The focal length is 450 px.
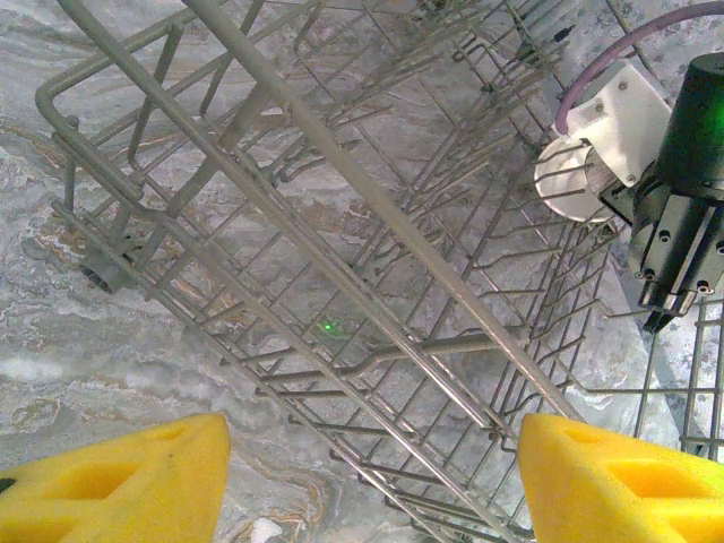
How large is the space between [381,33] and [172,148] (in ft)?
0.92

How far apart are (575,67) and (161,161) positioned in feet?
2.10

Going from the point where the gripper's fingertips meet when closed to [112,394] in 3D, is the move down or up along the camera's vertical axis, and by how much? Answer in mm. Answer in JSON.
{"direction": "down", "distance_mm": 40}

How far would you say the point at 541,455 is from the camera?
0.268 feet

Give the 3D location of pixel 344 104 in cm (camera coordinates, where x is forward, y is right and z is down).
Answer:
(42.9, -2.2, -16.2)

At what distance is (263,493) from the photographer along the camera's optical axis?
0.30m

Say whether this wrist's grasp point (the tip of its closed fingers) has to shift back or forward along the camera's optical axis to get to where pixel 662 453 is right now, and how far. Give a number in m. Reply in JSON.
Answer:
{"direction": "back", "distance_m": 0.022}

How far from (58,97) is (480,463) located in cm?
44.3

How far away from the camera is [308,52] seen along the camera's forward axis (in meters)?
0.42

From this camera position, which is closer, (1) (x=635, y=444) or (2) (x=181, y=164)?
(1) (x=635, y=444)

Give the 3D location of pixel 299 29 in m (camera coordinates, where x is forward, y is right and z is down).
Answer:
(0.421, -0.065, -0.231)

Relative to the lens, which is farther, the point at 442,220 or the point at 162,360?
the point at 442,220

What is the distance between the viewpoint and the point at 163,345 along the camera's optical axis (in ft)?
0.96

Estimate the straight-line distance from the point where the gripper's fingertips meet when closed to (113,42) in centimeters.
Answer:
11.6

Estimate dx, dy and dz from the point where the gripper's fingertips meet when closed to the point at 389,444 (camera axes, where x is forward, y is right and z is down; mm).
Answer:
(276, 17, 108)

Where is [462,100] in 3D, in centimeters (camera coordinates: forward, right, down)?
(53.6, 11.5, -20.8)

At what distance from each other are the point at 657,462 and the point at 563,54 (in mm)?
767

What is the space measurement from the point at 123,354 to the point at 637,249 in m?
0.32

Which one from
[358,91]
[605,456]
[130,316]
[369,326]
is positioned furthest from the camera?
[358,91]

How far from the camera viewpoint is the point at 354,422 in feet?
1.17

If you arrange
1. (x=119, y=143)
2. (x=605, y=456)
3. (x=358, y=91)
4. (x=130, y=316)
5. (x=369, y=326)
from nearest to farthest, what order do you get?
(x=605, y=456), (x=130, y=316), (x=119, y=143), (x=369, y=326), (x=358, y=91)

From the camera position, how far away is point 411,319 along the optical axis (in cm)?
40.9

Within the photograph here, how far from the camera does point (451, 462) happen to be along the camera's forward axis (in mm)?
391

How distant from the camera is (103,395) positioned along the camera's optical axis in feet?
0.88

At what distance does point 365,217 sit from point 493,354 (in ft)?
0.65

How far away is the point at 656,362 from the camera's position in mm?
682

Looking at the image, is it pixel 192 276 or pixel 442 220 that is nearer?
pixel 192 276
